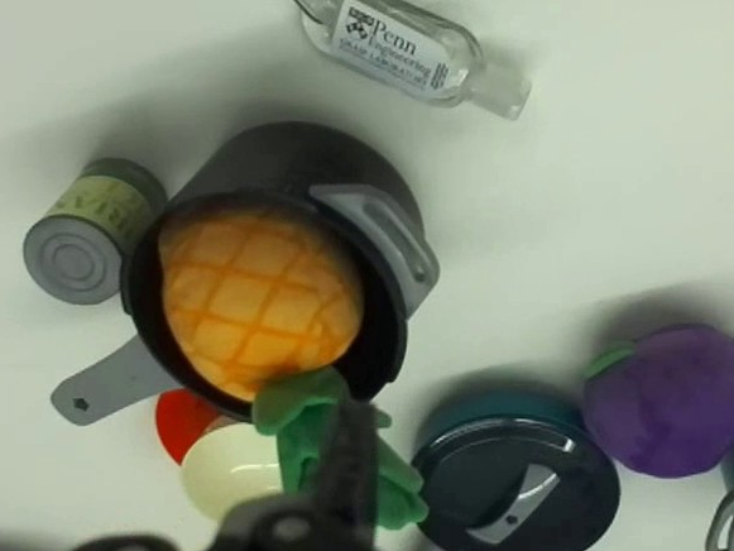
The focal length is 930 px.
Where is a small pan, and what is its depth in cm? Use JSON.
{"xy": [296, 166], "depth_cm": 36.4}
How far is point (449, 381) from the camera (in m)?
0.489
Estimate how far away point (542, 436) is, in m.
0.464
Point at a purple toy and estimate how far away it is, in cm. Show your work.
Pixel: (677, 384)
Edge pixels: (646, 336), (704, 470)
Size in the image = √((704 - 646)² + (470 - 336)²) = 146 px
Physical size ≈ 6.8 cm
Distance from the camera = focal length · physical size / size in the image = 930 · 6.8 / 146 = 43.3 cm
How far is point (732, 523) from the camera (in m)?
0.433
